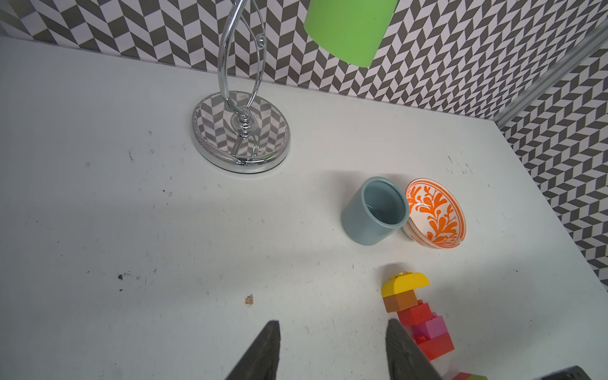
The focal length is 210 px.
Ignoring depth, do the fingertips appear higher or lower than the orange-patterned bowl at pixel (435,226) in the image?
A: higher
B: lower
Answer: B
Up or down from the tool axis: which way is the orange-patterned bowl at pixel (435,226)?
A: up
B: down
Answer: B
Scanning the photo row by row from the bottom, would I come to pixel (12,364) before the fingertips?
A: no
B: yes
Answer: B
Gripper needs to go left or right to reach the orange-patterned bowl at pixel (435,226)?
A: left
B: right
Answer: B
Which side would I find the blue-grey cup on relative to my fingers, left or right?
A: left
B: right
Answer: B
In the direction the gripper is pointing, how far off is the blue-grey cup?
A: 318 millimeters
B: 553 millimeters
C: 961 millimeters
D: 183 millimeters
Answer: D
